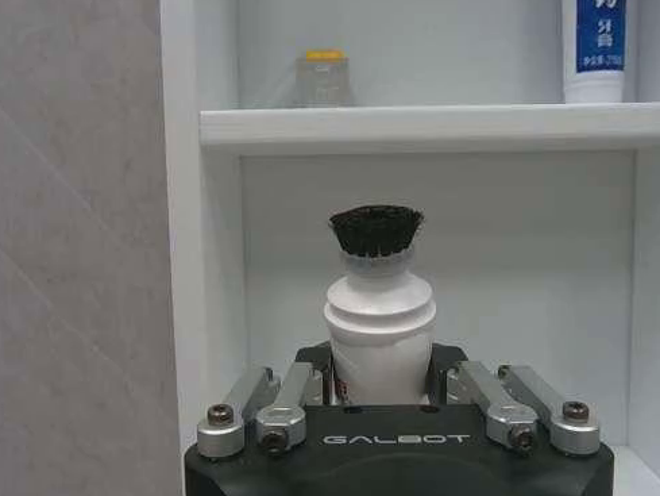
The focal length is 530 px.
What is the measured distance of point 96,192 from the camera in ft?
1.260

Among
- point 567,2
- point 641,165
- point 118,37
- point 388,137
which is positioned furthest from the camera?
point 118,37

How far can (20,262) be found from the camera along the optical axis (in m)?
0.393

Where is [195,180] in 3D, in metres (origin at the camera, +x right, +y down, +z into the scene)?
(-0.069, -0.035, 0.273)

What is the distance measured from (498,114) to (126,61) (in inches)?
10.29

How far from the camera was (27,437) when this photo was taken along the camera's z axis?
0.406 metres

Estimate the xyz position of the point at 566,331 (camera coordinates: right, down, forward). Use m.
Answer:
(0.165, 0.058, 0.364)

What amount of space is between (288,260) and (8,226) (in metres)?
0.207

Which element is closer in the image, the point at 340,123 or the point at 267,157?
the point at 340,123

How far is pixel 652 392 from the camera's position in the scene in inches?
12.97

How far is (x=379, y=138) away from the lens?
0.876 ft

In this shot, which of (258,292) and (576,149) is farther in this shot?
(258,292)

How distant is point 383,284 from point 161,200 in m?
0.241

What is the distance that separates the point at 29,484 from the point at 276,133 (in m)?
0.340

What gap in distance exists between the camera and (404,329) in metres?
0.186

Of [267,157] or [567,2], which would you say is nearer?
[567,2]

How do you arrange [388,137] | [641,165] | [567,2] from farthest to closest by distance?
[641,165], [567,2], [388,137]

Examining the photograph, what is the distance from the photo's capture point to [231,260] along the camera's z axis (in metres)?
0.332

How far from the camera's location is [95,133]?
0.380 meters

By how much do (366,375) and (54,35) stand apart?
1.111 feet

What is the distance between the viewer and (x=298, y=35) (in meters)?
0.356

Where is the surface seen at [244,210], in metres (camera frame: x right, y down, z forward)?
(-0.058, -0.026, 0.367)

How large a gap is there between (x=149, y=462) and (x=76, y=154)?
231mm
